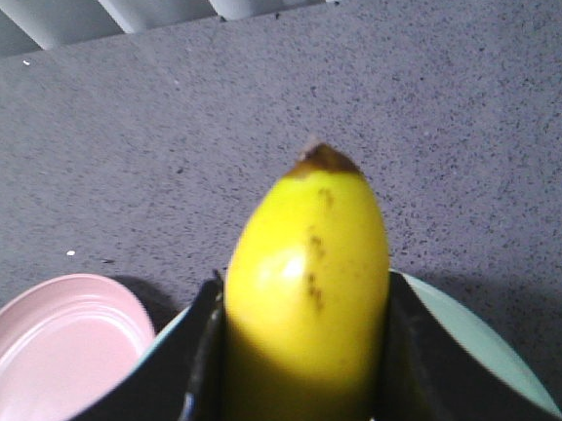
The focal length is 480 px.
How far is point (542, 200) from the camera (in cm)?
29.1
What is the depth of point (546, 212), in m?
0.287
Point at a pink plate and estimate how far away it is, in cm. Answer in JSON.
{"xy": [71, 336], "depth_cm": 36.4}
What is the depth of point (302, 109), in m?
0.409
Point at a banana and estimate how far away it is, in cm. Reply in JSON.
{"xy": [308, 279], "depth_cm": 8.5}
